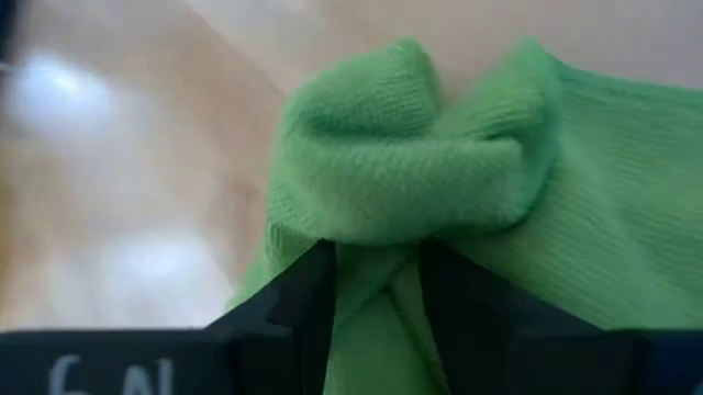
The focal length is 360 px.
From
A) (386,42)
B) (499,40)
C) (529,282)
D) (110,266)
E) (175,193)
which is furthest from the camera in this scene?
(110,266)

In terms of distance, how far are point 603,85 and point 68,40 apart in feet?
1.44

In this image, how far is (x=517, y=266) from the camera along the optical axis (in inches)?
3.83

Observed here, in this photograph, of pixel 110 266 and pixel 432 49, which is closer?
pixel 432 49

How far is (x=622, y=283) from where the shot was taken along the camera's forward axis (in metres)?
0.09

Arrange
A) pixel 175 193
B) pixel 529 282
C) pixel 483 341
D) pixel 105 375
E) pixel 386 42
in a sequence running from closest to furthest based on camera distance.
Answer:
pixel 105 375 → pixel 483 341 → pixel 529 282 → pixel 386 42 → pixel 175 193

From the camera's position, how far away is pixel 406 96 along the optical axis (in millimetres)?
109

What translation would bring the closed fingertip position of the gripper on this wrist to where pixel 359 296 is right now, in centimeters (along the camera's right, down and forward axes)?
(-0.8, 1.4, 0.6)

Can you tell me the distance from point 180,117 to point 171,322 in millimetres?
126

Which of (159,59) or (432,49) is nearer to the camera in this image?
(432,49)

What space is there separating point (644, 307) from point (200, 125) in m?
0.22

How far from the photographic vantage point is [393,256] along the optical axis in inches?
4.48

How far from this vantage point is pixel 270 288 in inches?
2.82

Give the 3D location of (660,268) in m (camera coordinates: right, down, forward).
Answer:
(0.078, 0.018, 0.089)

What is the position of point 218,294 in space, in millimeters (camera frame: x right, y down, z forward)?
(-71, 53, 191)

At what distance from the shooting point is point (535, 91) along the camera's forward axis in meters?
0.09

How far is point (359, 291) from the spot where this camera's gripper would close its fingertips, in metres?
0.01

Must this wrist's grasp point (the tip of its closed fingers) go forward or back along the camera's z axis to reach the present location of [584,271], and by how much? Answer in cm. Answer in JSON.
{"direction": "back", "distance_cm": 1.9}

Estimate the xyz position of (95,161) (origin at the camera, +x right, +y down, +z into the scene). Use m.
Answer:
(-0.209, -0.029, 0.289)

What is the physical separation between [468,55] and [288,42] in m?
0.09

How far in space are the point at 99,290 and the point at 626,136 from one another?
32.7cm

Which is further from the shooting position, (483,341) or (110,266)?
(110,266)

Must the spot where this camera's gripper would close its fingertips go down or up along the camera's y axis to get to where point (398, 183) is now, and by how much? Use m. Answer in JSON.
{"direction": "up", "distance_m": 0.022}

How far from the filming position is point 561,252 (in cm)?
9.3

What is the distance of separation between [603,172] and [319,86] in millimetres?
85

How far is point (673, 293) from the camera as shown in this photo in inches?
3.41

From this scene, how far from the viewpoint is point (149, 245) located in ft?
0.76
